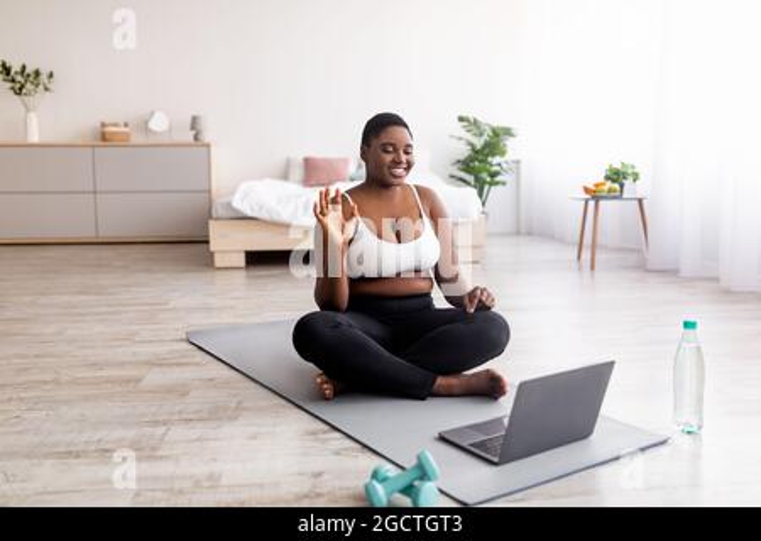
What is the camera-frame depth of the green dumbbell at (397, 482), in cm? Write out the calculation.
Edges: (364, 488), (438, 489)
True span parallel to the image plane ≈ 15.2 cm
Span in the image = sqrt((438 - 364)^2 + (489 - 488)^2) = 74 px
Focal length ≈ 830 px
Distance = focal length * true span / span in the image = 830 * 15.2 / 74 = 170.5 cm
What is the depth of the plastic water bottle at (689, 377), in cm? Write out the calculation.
Edges: (689, 319), (689, 434)
True span parallel to the image plane ≈ 29.8 cm
Span in the image = 434 - 319 = 115 px
Distance = focal length * true span / span in the image = 830 * 29.8 / 115 = 215.1 cm
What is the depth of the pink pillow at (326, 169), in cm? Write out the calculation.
Edges: (303, 171), (350, 171)
True span parallel to the image plane ≈ 36.1 cm
Span in the image = 350 - 303 = 47 px
Distance = focal length * true span / span in the image = 830 * 36.1 / 47 = 637.5 cm
